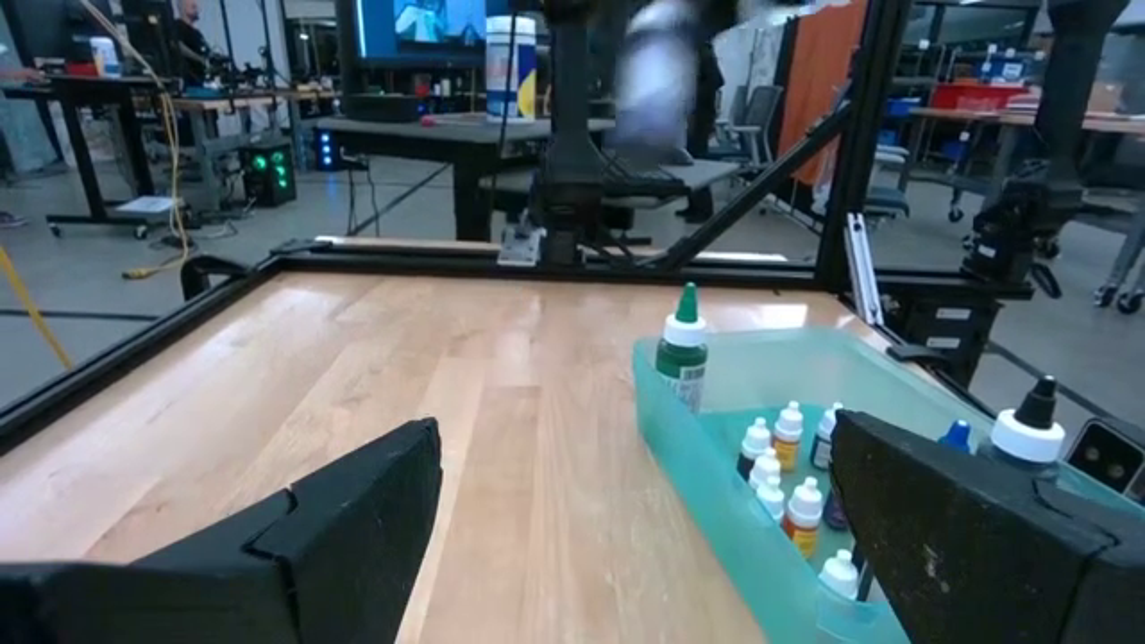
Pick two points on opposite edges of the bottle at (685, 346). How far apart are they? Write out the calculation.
True span: about 3.3 cm
Edge pixels: (659, 342), (707, 350)
Span in pixels = sqrt((707 - 659)^2 + (350 - 342)^2) = 49 px
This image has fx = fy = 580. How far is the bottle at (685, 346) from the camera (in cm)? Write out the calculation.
Depth = focal length * true span / span in pixels = 580 * 3.3 / 49 = 39.1 cm
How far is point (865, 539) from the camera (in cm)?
9.3
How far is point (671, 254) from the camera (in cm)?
76.5
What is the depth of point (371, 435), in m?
0.418
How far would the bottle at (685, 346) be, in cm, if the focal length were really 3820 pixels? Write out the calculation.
Depth = focal length * true span / span in pixels = 3820 * 3.3 / 49 = 257.3 cm
